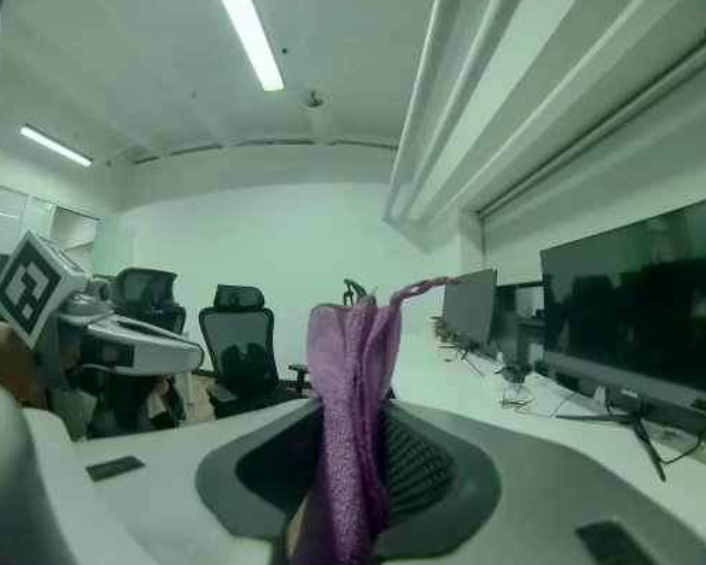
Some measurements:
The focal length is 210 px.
### The point at (500, 277) — depth? In cm, please. Roughly is fine. Write numbers in words.
One hundred thirty-two centimetres.

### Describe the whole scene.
The view is from a gripper in an office with pale walls and ceiling lights, with a purple cloth held between its jaws. Black office chairs stand further back, and a white desk with monitors and cables runs along the right. On the left is another gripper-like device with a black-and-white square marker on it.

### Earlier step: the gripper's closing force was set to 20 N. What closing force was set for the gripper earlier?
The closing force was set to 20 N.

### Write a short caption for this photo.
Purple cloth gripped in an office

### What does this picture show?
A gripper holds a purple cloth with a hanging loop in an office with desks, monitors and chairs.

### What distance separates the point at pixel (353, 433) from the camera? In cm, please. Roughly is fine. Write numbers in words.
Nine centimetres.

### Compare the depth of the point at (280, 173) and the point at (462, 422). Which is farther?
The point at (280, 173).

